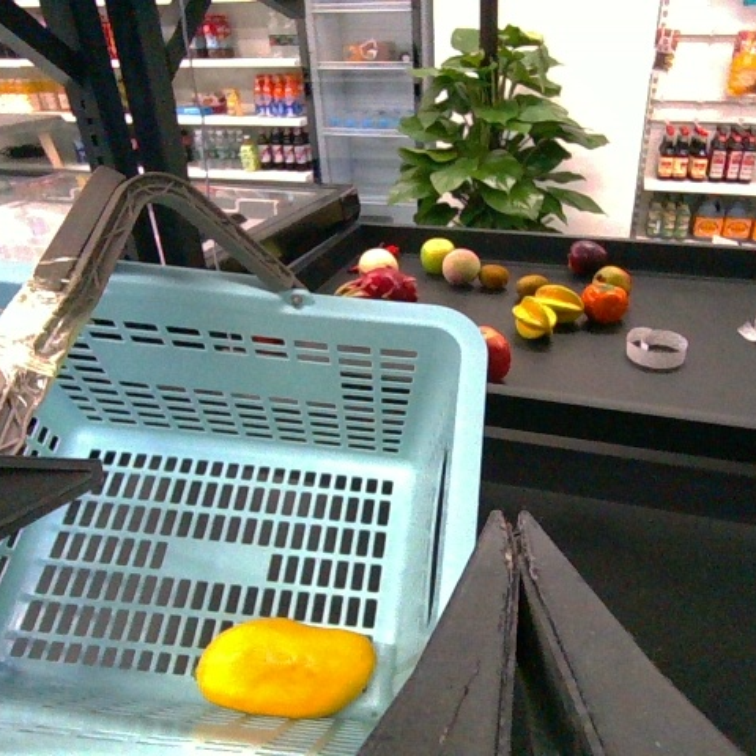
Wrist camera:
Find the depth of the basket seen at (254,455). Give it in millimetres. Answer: ~558 mm
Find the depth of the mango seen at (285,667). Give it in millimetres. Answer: ~434 mm
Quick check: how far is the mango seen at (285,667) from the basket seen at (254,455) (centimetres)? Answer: ~19.1 cm
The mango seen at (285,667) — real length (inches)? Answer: ~4.7 in
